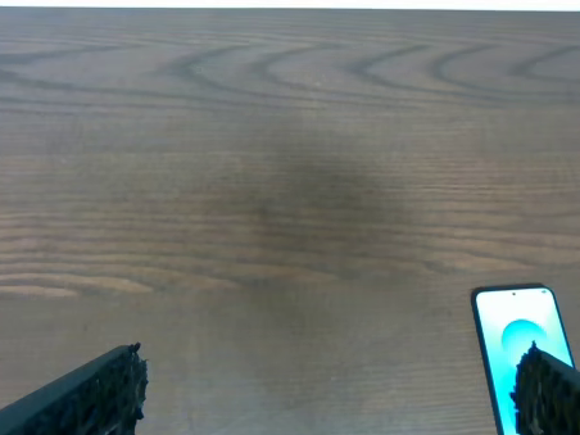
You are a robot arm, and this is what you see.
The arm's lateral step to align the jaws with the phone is 16.1 centimeters right.
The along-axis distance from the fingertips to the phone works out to 21.9 centimeters.
